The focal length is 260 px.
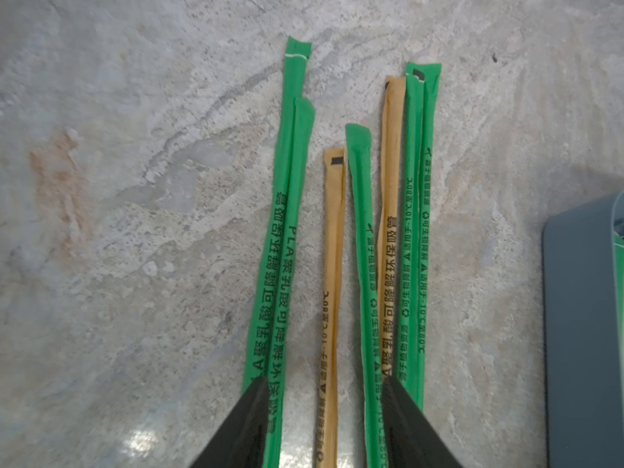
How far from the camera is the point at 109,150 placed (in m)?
0.128

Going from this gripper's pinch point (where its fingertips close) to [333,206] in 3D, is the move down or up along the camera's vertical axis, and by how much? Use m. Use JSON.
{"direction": "up", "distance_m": 0.065}

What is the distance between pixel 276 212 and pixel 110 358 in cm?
9.2

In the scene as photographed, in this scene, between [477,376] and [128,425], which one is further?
[477,376]

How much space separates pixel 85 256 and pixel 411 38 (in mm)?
215

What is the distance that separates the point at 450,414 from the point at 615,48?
31.5 cm

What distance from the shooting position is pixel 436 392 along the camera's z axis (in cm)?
14.3

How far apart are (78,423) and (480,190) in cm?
23.5

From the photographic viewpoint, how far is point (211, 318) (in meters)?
0.127

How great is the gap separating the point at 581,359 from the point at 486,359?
4.7 centimetres

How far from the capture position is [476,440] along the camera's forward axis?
14.4 centimetres

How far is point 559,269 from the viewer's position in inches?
5.99

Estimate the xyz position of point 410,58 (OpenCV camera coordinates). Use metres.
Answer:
(0.064, -0.107, 0.168)

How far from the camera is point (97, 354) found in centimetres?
11.7

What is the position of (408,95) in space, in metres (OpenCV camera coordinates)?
(0.059, -0.080, 0.158)

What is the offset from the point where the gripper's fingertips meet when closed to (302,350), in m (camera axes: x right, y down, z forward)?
(-0.011, 0.003, 0.038)

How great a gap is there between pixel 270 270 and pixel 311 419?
7.2cm

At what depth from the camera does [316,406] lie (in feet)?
0.426

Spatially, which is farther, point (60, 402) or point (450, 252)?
point (450, 252)

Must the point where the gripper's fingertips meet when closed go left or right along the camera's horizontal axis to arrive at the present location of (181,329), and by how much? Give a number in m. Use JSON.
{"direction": "left", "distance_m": 0.065}

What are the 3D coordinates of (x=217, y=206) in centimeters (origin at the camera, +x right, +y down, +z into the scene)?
(-4.6, -1.3, 13.4)

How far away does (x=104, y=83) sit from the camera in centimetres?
13.1

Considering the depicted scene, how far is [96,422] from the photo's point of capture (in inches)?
4.46

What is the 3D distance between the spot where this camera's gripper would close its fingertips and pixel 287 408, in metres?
0.046

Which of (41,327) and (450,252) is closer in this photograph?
(41,327)
